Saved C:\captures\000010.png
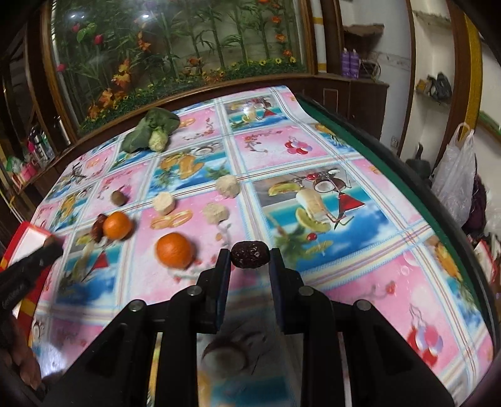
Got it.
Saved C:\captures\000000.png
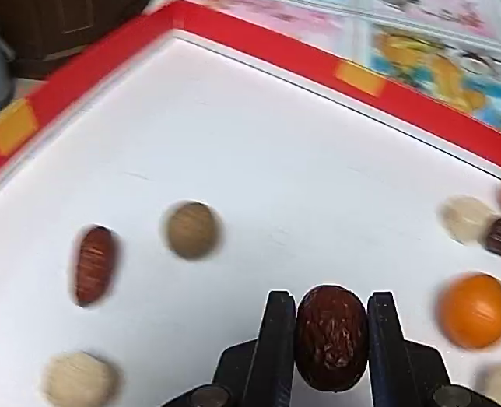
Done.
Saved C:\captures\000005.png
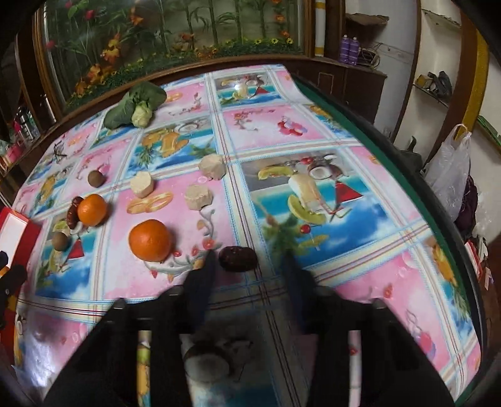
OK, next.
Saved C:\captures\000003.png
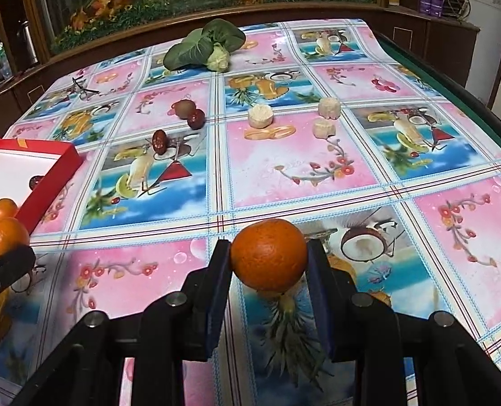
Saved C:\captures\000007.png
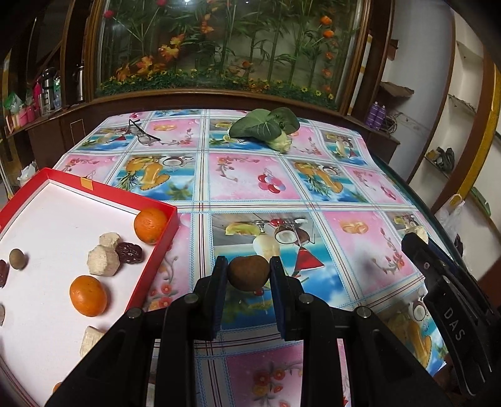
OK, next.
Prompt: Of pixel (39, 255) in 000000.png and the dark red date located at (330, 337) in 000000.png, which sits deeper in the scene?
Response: pixel (39, 255) in 000000.png

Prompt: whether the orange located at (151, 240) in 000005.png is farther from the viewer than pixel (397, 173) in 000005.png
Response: no

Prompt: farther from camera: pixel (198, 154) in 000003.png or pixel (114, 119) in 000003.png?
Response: pixel (114, 119) in 000003.png

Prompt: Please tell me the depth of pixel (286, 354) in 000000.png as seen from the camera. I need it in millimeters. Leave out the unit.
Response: 93

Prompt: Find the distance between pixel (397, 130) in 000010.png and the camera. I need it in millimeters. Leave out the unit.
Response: 1001

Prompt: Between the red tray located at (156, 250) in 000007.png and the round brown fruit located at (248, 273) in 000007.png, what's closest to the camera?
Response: round brown fruit

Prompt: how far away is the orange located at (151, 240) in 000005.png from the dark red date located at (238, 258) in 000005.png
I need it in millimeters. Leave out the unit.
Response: 60

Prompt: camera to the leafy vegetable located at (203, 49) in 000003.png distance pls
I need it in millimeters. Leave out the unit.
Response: 376

